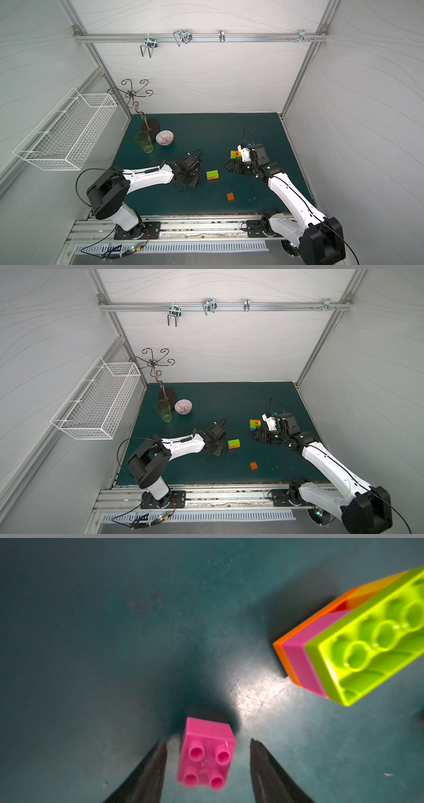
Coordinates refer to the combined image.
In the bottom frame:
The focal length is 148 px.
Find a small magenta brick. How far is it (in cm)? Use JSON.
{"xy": [206, 756], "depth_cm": 8.7}
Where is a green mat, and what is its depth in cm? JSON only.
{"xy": [92, 629], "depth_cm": 8.8}
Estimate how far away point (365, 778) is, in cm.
12.6
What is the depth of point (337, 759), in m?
0.120
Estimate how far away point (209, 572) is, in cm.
9.0
